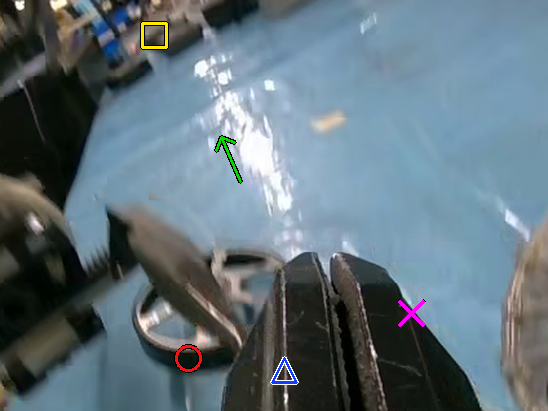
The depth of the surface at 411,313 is 3 inches.
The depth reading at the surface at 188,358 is 9 inches.
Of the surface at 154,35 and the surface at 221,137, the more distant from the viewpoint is the surface at 154,35.
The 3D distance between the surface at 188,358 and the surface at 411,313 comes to 6 inches.
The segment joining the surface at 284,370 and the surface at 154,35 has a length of 45 inches.
